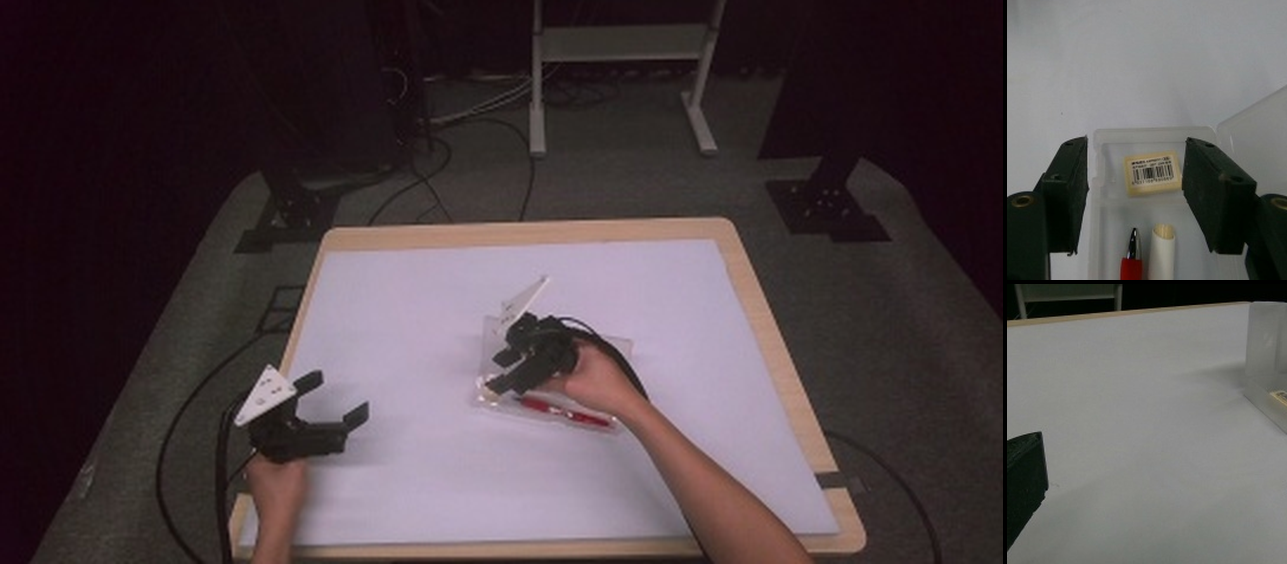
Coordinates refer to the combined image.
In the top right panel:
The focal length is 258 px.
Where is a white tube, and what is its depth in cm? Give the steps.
Position in the image: (1163, 249)
Opposite edges: (1150, 251), (1175, 252)
Span in the image = sqrt((1175 - 1150)^2 + (252 - 251)^2) = 25 px
Physical span: about 1.3 cm
Depth = focal length * physical span / span in the image = 258 * 1.3 / 25 = 13.4 cm
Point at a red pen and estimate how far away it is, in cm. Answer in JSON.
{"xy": [1131, 263], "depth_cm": 13.3}
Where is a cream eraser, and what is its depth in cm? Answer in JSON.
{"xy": [1152, 171], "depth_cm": 14.8}
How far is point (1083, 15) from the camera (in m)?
0.219
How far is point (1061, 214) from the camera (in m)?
0.072
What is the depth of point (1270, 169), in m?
0.117
